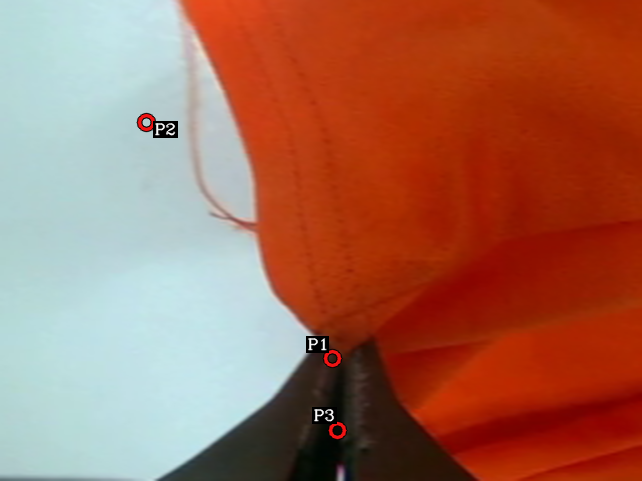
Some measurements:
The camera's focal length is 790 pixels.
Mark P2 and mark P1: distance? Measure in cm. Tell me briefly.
That's roughly 10.0 centimeters.
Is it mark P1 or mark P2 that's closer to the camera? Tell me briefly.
Mark P1, it seems.
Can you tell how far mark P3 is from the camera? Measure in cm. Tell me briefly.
About 10.1 centimeters from the camera.
